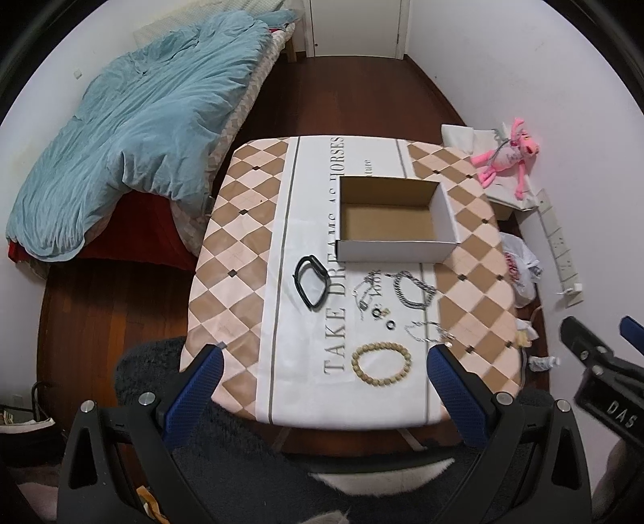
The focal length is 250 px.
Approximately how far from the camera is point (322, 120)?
121.5 cm

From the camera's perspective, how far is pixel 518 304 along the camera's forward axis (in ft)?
2.37

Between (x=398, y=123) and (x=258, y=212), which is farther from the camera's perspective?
(x=398, y=123)

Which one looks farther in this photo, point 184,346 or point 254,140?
point 254,140

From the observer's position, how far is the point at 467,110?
101.3 cm

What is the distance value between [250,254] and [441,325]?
330 mm

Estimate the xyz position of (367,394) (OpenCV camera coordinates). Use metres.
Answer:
(0.062, 0.168, 0.315)

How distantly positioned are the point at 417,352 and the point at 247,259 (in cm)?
30.6

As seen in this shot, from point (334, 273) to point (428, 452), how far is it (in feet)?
1.16

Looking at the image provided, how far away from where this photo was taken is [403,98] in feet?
4.31

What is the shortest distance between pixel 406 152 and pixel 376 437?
801mm

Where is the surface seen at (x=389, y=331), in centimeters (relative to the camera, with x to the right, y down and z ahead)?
(9.6, 8.3, 34.7)

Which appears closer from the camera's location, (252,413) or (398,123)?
(252,413)

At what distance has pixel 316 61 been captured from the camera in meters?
1.63

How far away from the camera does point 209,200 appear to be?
512 millimetres

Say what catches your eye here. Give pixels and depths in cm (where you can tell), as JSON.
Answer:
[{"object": "wooden bead bracelet", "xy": [381, 364]}, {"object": "thin silver chain", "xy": [429, 331]}, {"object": "black bracelet", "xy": [311, 282]}, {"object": "open empty cardboard box", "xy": [393, 216], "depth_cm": 41.7}, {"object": "dark fuzzy stool", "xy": [169, 363], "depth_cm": 31.5}, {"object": "thick silver chain", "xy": [415, 288]}]

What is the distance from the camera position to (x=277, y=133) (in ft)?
3.89

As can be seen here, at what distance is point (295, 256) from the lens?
399mm
